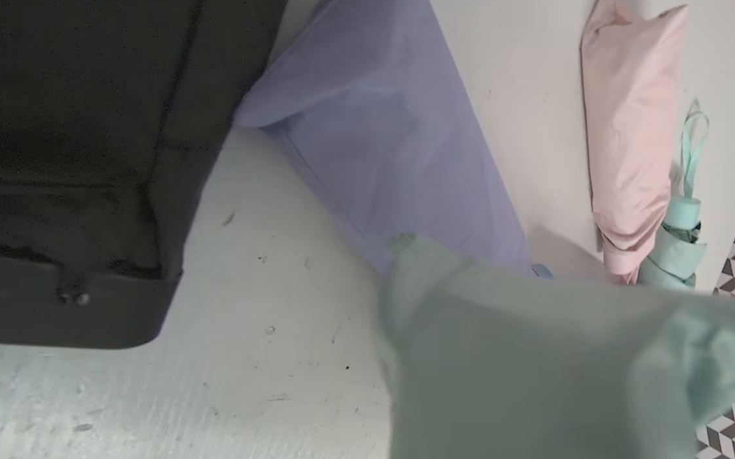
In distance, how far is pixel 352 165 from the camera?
0.566 feet

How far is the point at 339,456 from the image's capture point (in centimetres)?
24.7

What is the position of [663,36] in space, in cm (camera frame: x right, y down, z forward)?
(16.5, -10.4, 21.6)

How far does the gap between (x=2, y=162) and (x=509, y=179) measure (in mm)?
212

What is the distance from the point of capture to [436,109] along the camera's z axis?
175 mm

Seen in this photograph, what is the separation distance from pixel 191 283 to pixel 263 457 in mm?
89

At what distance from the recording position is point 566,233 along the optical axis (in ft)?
1.00

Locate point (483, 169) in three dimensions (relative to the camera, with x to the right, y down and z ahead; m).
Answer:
(0.055, -0.026, 0.200)

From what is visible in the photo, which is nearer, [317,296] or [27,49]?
[27,49]

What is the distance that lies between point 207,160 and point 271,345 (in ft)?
0.30

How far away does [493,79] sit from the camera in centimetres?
23.4

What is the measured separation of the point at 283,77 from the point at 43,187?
65 millimetres

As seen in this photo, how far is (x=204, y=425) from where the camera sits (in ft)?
0.67

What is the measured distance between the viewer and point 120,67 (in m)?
0.13

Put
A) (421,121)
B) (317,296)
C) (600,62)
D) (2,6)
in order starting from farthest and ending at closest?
1. (600,62)
2. (317,296)
3. (421,121)
4. (2,6)

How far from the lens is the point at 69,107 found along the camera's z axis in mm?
130

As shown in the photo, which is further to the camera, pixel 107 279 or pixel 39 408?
pixel 39 408

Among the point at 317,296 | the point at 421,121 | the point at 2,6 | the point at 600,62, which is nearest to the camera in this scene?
the point at 2,6

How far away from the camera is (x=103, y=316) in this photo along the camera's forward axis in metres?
0.15

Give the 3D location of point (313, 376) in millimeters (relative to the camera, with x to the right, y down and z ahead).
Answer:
(-23, 68, 225)

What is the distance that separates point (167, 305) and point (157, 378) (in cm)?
4.1

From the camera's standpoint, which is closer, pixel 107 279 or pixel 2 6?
pixel 2 6

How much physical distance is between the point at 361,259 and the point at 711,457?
2.248 ft
